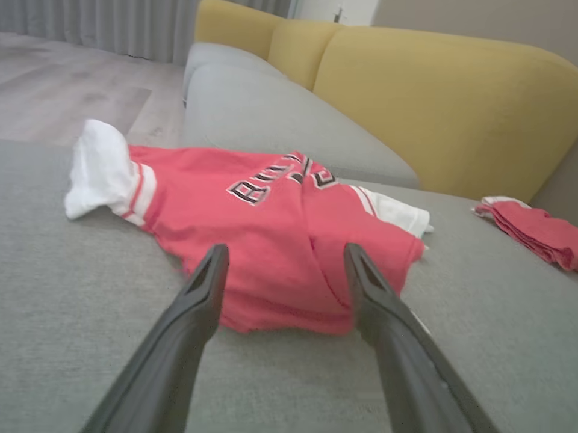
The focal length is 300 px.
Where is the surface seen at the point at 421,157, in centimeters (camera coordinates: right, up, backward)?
(36.4, 16.3, -82.0)

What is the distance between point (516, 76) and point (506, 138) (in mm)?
131

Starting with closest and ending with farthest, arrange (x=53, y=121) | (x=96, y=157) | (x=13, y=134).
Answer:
(x=96, y=157) → (x=13, y=134) → (x=53, y=121)

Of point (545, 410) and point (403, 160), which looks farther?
point (403, 160)

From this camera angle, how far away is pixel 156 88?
6.996 ft

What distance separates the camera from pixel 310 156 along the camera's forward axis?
633 millimetres

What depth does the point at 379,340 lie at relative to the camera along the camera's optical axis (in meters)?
0.08

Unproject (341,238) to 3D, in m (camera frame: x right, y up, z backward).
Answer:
(0.028, -0.012, -0.155)

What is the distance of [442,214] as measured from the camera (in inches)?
16.77

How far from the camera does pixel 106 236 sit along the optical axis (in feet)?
0.71

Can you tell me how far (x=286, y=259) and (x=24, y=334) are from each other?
145mm

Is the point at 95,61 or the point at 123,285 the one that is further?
the point at 95,61

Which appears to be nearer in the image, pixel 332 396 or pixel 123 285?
pixel 332 396

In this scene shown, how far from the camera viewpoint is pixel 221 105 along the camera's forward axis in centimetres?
76.3

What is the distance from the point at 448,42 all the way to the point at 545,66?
27.6cm

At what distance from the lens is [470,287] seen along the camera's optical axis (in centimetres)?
28.2

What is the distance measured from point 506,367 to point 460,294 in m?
0.07

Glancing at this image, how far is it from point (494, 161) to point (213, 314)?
0.82 meters

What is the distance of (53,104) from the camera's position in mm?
1421

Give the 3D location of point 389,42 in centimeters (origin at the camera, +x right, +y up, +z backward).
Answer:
(35.0, 60.6, -103.8)

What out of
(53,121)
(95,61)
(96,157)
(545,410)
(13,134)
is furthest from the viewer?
(95,61)

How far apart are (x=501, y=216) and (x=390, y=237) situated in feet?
1.30

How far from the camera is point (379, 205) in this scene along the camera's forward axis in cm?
31.5
